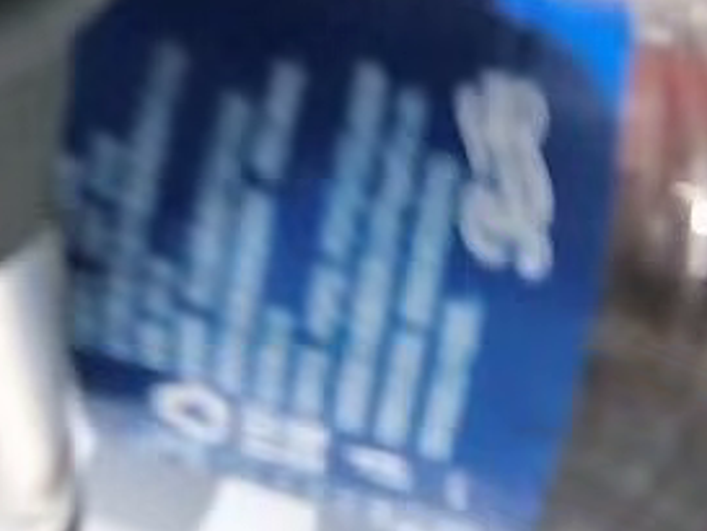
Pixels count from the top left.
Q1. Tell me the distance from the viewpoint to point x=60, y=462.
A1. Around 84 mm

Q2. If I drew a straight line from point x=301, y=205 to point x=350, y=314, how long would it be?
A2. Around 12 mm

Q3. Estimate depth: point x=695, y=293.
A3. Around 87 mm

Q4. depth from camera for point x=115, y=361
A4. Around 85 mm

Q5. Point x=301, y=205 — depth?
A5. Around 79 mm

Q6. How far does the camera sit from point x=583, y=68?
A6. Around 85 mm

